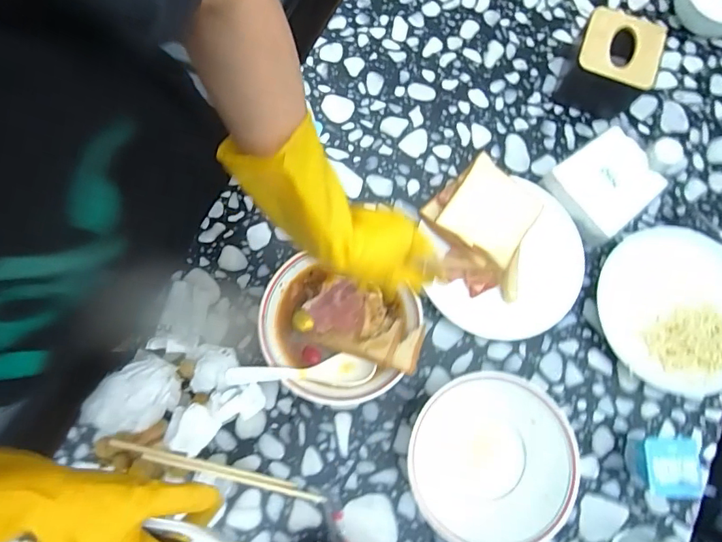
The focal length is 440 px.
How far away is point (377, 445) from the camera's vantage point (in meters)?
0.563

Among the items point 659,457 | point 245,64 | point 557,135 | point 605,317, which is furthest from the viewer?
point 557,135

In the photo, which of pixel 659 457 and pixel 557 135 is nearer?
pixel 659 457

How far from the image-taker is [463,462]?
1.728 ft

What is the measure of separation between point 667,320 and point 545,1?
1.782 ft

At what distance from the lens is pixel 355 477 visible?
553 mm

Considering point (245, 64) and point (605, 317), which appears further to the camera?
point (605, 317)

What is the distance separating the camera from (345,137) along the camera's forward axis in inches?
26.02

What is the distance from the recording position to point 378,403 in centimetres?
57.7

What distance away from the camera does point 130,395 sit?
1.726 feet

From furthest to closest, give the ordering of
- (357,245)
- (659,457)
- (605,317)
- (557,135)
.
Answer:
1. (557,135)
2. (605,317)
3. (659,457)
4. (357,245)

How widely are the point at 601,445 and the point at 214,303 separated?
21.33 inches

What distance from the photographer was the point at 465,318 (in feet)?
1.936

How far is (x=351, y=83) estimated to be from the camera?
0.678 metres

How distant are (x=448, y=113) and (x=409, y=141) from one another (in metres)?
0.079

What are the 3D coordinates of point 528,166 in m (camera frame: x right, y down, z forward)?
(0.248, -0.155, 0.657)

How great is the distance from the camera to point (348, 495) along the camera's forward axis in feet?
1.792

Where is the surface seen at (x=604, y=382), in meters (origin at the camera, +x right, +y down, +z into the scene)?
(0.324, 0.148, 0.591)

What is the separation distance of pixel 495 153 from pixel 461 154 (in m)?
0.052

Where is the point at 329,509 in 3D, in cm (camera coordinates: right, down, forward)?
(-3.9, 29.1, 54.1)

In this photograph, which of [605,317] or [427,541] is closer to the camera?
[427,541]

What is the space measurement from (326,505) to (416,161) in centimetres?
47.9

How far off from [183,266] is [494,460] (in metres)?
0.472
